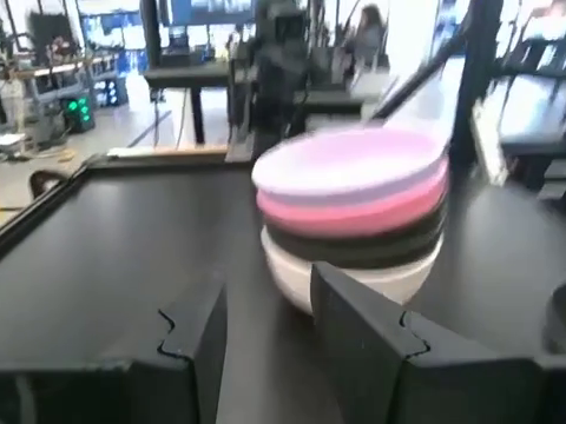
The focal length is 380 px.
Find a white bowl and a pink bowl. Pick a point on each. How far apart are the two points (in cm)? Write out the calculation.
White bowl: pixel (395, 282), depth ≈ 26.0 cm
Pink bowl: pixel (382, 216), depth ≈ 24.4 cm
Gap across the image ≈ 4.8 cm
Depth gap = 26.0 - 24.4 = 1.6 cm
Straight-line distance = √(gap across the image² + depth gap²) = √(4.8² + 1.6²) = 5.1 cm
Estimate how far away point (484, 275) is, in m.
0.39
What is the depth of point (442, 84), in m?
0.73
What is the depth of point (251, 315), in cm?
36.5
